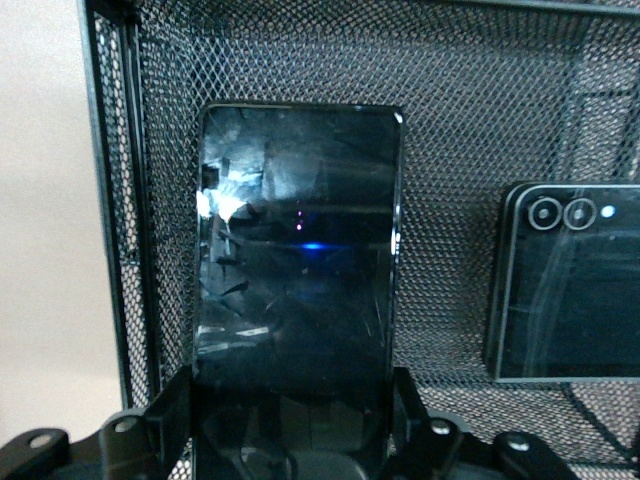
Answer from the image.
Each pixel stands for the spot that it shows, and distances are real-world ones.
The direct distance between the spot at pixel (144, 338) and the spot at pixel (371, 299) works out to 3.6 inches.
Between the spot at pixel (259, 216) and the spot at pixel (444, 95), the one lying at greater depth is the spot at pixel (444, 95).
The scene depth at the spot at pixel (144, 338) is 6.1 inches.
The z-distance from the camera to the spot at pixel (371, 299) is 5.6 inches.
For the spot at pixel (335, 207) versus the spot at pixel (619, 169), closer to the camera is the spot at pixel (335, 207).
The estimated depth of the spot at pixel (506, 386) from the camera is 10.4 inches.
